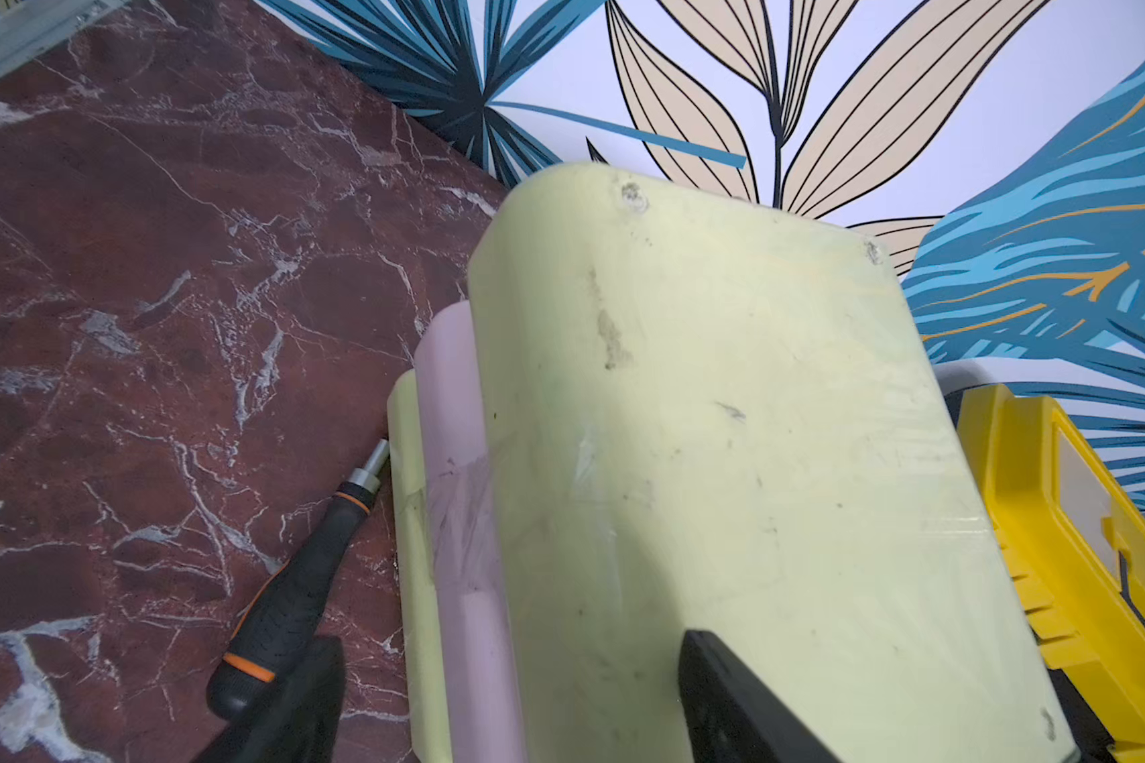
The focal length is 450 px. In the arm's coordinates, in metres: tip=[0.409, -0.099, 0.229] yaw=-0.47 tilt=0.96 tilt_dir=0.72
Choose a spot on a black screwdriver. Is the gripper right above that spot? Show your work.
Black screwdriver: pixel (299, 587)
Going straight down, the gripper lands at: (341, 615)
Gap right in the picture ≈ -0.027 m
Gap up in the picture ≈ 0.014 m
Picture right, in the arm's axes = (cos(yaw), sin(yaw)) = (cos(-0.47), sin(-0.47)) = (0.892, -0.453)
Picture up, in the arm's axes = (-sin(yaw), cos(yaw)) = (0.453, 0.892)
Move = gap right * picture right + gap up * picture up = -0.027 * (0.892, -0.453) + 0.014 * (0.453, 0.892) = (-0.018, 0.025) m
New position = tip + move = (0.409, -0.099) + (-0.018, 0.025) = (0.391, -0.074) m
Distance to move = sqrt((-0.018)^2 + 0.025^2) = 0.031 m
Lined up (within 0.02 m)? 0.031 >= 0.02, so no
